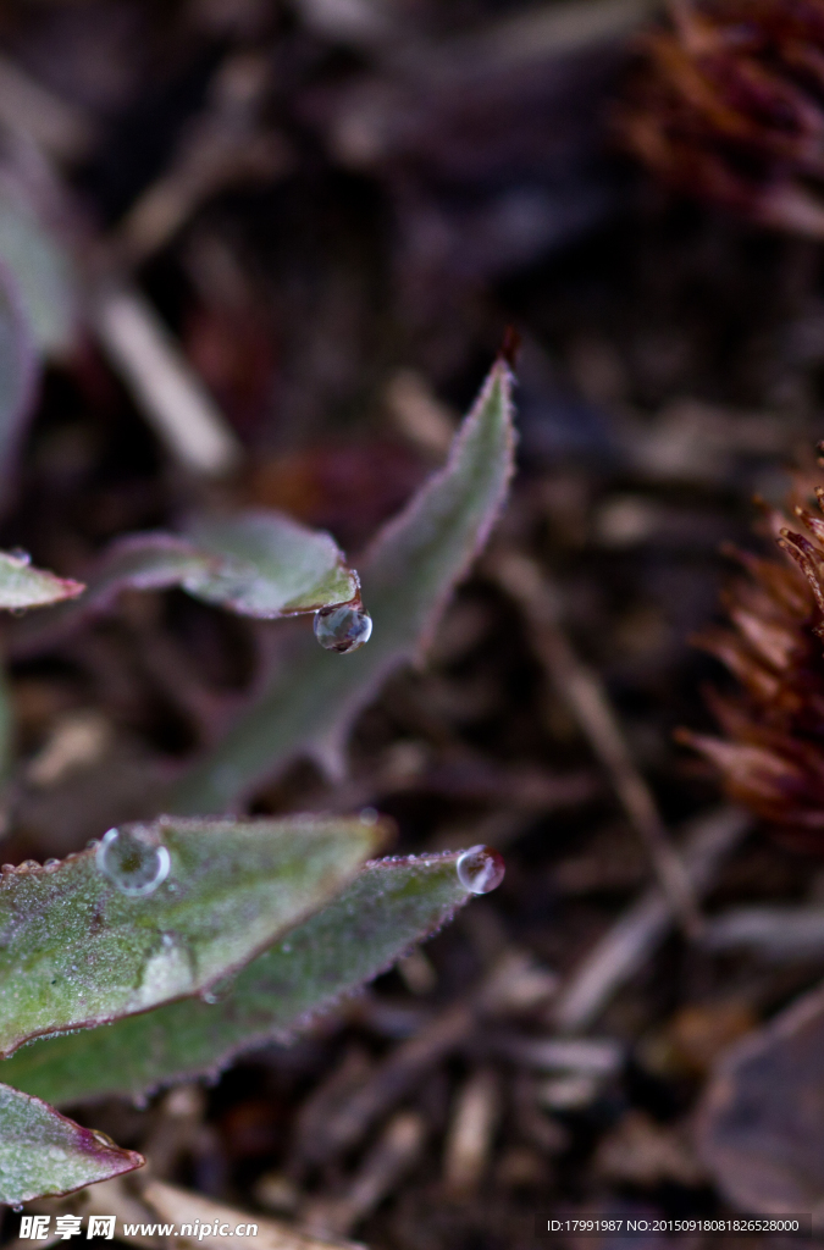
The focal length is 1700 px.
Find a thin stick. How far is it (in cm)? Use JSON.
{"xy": [597, 722], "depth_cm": 7.5}
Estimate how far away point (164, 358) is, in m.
0.09
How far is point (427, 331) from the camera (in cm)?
8.6
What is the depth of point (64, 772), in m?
0.07
